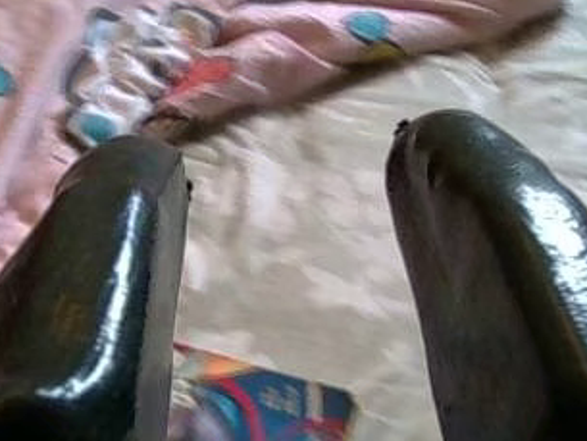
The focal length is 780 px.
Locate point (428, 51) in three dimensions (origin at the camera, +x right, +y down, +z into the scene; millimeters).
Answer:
(123, -154, 720)

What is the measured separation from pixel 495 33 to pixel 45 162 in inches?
17.30

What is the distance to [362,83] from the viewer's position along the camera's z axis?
0.679 m

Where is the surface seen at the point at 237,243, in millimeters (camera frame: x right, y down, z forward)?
(-37, 16, 512)

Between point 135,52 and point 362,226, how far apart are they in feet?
0.787

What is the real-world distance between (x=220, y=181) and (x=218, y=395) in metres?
0.204

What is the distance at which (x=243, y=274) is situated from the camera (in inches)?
19.26

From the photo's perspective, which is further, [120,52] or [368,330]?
[120,52]

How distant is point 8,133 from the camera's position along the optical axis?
54.2 centimetres

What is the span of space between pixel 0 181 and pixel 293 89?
252mm

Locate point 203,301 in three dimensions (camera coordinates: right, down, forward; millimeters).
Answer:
(-55, 50, 470)

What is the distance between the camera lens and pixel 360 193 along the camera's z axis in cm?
55.9

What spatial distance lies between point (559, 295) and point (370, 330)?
39.7 cm

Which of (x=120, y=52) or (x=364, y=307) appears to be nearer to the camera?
(x=364, y=307)

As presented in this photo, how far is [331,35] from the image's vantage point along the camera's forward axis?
668mm

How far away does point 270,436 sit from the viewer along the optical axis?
14.97 inches

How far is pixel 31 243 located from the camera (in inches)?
2.76

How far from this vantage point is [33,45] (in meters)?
0.609

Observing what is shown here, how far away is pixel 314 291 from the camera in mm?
479

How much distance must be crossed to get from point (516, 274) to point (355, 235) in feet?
1.503
